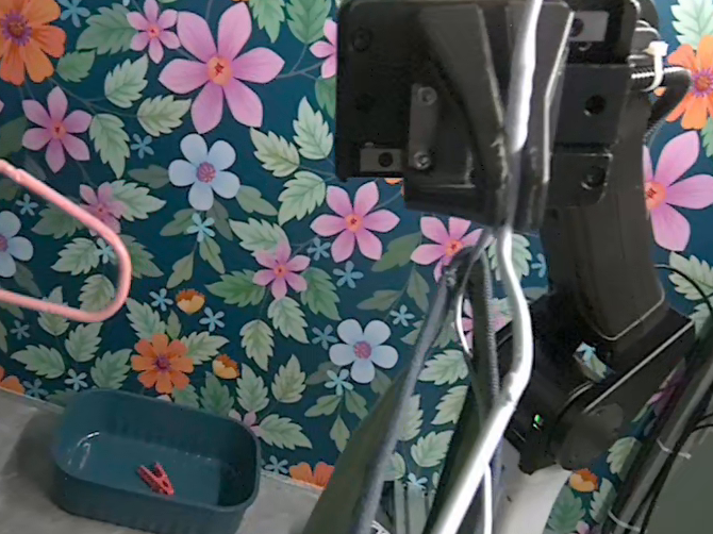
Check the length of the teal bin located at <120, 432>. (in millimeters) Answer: Around 260 millimeters long.
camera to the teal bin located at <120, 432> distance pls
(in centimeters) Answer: Roughly 96.3 centimeters.
